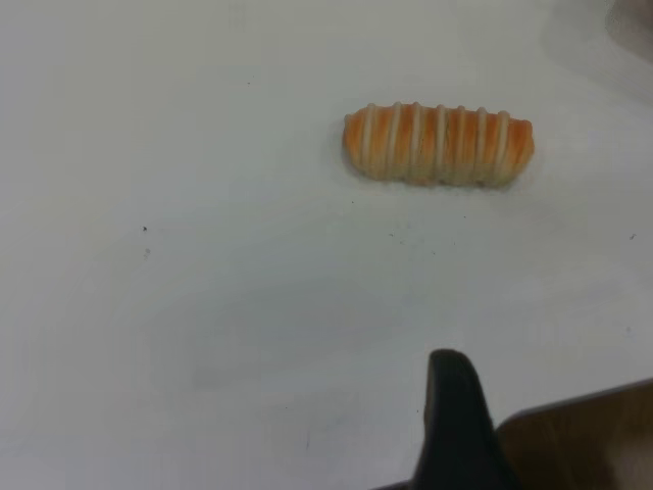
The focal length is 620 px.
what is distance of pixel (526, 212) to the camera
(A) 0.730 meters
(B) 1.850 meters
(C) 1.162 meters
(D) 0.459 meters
D
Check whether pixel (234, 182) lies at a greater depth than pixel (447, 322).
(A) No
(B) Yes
B
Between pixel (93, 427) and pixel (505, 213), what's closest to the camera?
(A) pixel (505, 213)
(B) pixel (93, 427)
B
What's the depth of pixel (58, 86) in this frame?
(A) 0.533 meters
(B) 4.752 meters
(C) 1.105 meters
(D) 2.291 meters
A
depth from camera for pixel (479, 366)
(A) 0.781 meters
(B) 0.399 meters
B
